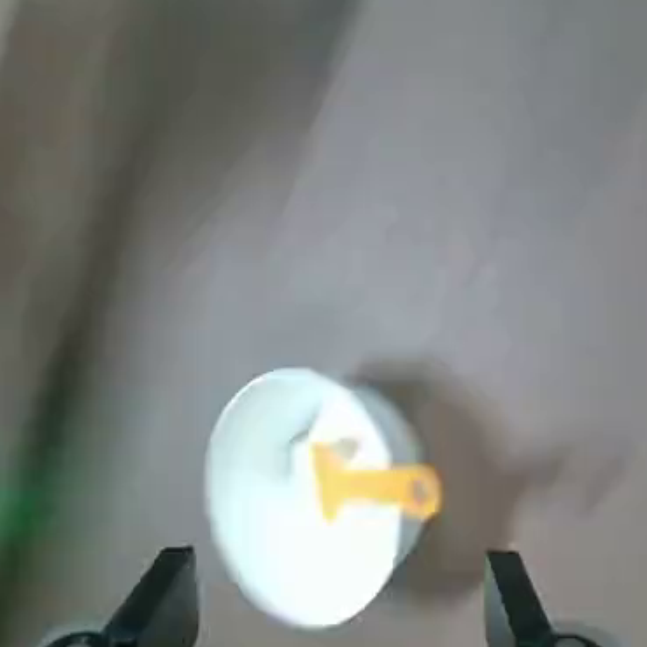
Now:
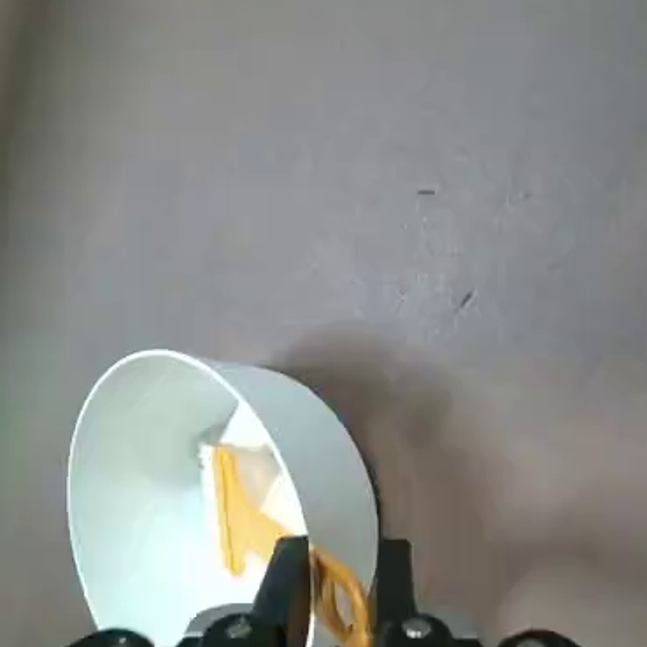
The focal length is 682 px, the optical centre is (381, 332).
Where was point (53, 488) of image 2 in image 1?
[170, 504]
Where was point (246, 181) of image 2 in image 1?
[315, 261]
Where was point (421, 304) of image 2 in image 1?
[442, 325]
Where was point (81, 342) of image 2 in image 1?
[190, 389]
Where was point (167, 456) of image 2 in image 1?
[276, 451]
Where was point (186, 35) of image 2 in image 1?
[263, 170]
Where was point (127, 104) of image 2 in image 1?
[219, 217]
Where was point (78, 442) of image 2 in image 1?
[220, 443]
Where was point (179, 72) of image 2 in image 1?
[259, 194]
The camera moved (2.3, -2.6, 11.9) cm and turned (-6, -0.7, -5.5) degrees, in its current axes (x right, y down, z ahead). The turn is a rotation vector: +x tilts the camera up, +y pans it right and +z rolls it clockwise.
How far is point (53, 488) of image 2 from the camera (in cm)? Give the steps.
Same point in image 1: (170, 504)
Lens distortion: small
Corrected for the turn = (170, 504) rotated by (6, 0.7, 5.5) degrees = (171, 409)
Shift in x = 171 − 53 = 118 px
Pixels from centre = 171 − 381 = -210 px
Depth = (focal length × move right − pixels from centre × move ahead) ÷ shift = (682 × 2.3 − (-210) × 11.9) ÷ 118 = (1568.6 − (-2499)) ÷ 118 = 4067.6 ÷ 118 = 34.5 cm
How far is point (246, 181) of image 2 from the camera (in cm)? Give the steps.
Same point in image 1: (315, 261)
Lens distortion: small
Corrected for the turn = (315, 261) rotated by (6, 0.7, 5.5) degrees = (333, 182)
Shift in x = 333 − 246 = 87 px
Pixels from centre = 333 − 381 = -48 px
Depth = (focal length × move right − pixels from centre × move ahead) ÷ shift = (682 × 2.3 − (-48) × 11.9) ÷ 87 = (1568.6 − (-571.2)) ÷ 87 = 2139.8 ÷ 87 = 24.6 cm
